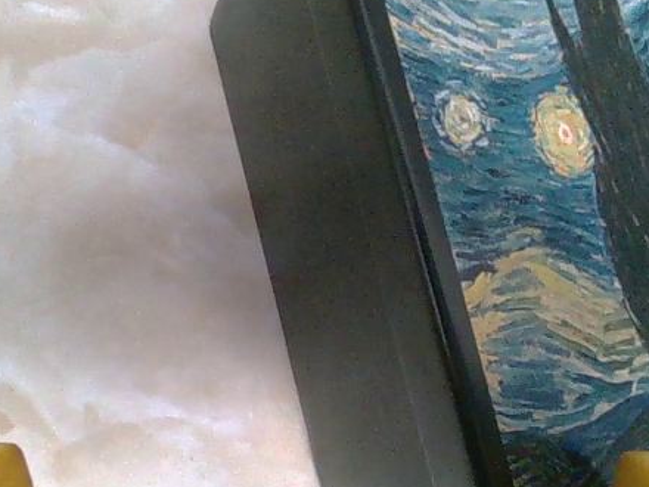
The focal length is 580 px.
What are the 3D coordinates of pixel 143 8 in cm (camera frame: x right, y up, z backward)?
(-5.2, 6.8, -16.8)

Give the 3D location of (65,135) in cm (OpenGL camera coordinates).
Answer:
(-6.9, 2.9, -15.4)

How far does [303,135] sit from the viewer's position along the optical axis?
11.8 cm

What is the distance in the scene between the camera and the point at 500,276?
0.092 m

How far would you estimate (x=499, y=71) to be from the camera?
10.0 cm

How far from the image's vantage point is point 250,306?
164mm

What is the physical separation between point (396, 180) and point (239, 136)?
0.294 ft

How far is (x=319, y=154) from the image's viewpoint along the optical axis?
112 millimetres

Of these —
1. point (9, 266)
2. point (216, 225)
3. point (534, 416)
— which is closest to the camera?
point (534, 416)

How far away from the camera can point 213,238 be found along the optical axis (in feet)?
0.537

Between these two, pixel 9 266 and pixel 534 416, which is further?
pixel 9 266

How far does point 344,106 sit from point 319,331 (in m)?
0.056

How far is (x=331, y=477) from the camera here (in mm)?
149

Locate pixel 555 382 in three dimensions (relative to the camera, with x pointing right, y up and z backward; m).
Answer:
(0.037, -0.022, -0.092)

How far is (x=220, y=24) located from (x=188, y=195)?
4.8cm

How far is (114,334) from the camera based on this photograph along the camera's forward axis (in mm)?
150

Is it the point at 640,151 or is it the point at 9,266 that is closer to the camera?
the point at 640,151

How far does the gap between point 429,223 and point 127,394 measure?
0.101 metres

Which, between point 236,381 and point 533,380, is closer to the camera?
point 533,380

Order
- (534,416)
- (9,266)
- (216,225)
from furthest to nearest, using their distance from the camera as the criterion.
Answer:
1. (216,225)
2. (9,266)
3. (534,416)

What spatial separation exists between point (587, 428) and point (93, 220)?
4.93 inches

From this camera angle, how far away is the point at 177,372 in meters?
0.154

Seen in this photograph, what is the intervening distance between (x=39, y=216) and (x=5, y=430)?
0.176 ft
